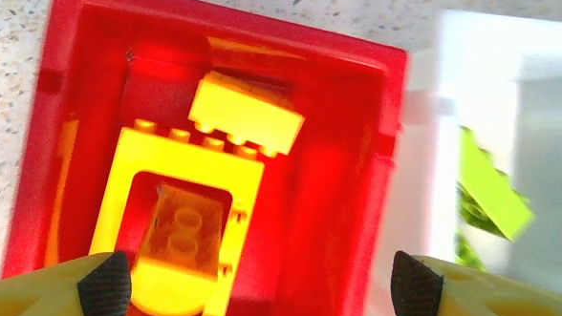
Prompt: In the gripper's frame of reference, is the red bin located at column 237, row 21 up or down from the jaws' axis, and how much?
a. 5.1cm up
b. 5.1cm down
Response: a

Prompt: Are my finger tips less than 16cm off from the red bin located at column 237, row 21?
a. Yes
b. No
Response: a

